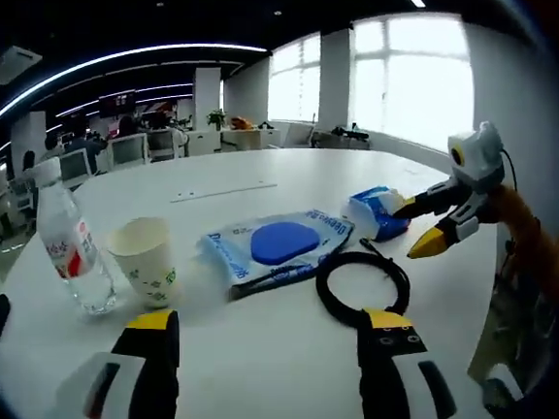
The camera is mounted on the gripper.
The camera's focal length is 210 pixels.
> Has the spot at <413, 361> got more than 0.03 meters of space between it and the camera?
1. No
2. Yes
2
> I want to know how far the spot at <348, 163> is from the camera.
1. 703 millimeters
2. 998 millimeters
2
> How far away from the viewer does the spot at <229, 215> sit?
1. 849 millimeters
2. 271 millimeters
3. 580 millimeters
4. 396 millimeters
4
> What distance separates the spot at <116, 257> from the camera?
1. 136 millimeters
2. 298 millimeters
1
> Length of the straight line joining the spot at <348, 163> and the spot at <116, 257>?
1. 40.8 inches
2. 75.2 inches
1
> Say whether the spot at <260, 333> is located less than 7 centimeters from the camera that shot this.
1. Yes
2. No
2
